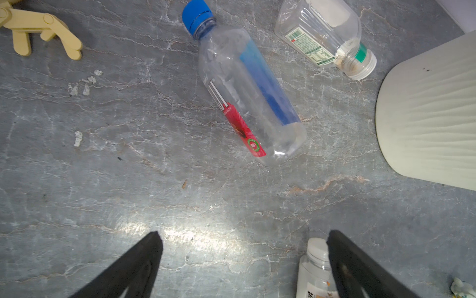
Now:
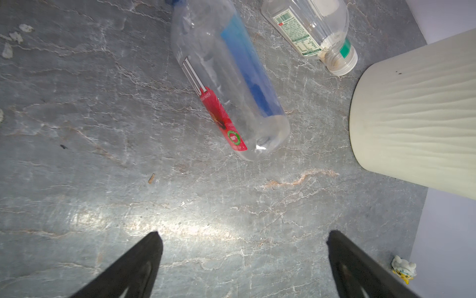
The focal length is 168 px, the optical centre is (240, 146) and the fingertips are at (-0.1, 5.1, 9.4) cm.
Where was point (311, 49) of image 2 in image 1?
[325, 58]
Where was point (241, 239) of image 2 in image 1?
[267, 244]
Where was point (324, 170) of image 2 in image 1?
[351, 176]
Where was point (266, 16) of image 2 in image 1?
[279, 35]
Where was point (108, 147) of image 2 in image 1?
[151, 158]
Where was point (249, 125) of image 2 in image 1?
[266, 133]
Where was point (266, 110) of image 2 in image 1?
[281, 119]
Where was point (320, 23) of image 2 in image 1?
[331, 34]
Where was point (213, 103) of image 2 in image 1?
[234, 115]
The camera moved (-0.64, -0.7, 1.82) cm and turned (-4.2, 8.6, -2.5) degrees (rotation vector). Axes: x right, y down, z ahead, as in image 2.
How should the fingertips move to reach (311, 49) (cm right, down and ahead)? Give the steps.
Same point in image 1: (325, 58)
Lens distortion: small
With the camera's turn undone = (325, 58) rotated by (4.2, -8.6, 2.5) degrees = (302, 51)
Parallax in x = 302 - 311 = -9 px, too small to triangulate
Depth ≈ 22.6 cm
Right of the camera ≈ 9.5 cm
Down from the camera ≈ -12.3 cm
Offset = (right, down, depth) - fingertips = (9.5, -12.3, 22.6) - (-0.1, 5.1, 9.4) = (9.6, -17.4, 13.2) cm
Would closing now pinch that exact spot? no
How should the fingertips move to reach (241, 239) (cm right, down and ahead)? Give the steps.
Same point in image 1: (267, 244)
Lens distortion: small
With the camera's turn undone = (267, 244) rotated by (4.2, -8.6, 2.5) degrees = (237, 228)
Parallax in y = 228 - 239 = -11 px
Pixels from centre = 228 - 146 = 82 px
Depth = (focal length * move down - pixels from centre * move ahead) / parallax = (168 * (-0.7) - 82 * 1.82) / (-11) = (-117.6 - 149.24) / (-11) = -266.84 / (-11) = 24.3 cm
Right of the camera ≈ 0.1 cm
Down from the camera ≈ 12.5 cm
Offset = (right, down, depth) - fingertips = (0.1, 12.5, 24.3) - (-0.1, 5.1, 9.4) = (0.2, 7.4, 14.9) cm
Would closing now pinch that exact spot? no
